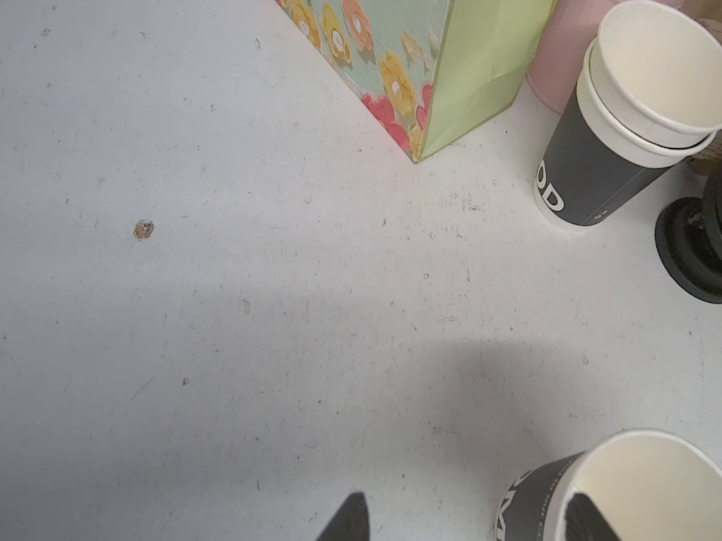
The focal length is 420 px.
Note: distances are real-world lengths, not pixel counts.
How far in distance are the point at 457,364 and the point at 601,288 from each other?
130mm

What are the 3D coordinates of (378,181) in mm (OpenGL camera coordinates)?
(17, 60, -315)

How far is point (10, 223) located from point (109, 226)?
4.7cm

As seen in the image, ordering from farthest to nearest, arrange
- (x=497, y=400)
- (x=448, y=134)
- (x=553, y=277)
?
(x=448, y=134) > (x=553, y=277) > (x=497, y=400)

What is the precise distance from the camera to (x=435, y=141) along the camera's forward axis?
0.314m

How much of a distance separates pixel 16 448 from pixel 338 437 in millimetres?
151

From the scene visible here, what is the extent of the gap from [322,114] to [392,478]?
0.805ft

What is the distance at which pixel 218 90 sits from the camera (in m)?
0.338

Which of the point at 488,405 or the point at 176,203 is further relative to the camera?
the point at 176,203

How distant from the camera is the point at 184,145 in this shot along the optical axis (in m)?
0.319

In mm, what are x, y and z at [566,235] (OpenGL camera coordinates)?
(163, 26, -306)

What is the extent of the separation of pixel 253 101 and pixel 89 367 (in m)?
0.192

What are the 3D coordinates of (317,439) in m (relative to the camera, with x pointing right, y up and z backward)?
(-0.021, -0.090, -0.248)

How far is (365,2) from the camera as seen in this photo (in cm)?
27.3

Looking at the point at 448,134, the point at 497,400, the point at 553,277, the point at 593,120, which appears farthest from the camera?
the point at 448,134

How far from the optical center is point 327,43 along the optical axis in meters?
0.343

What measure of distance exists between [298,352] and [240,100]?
184 mm

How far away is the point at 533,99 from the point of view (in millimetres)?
358

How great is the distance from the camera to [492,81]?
0.967 ft

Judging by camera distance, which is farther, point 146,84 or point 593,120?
point 146,84

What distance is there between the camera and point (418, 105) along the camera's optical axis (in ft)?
0.905

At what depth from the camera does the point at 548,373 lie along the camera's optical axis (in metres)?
0.264

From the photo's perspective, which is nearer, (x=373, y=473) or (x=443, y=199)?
(x=373, y=473)
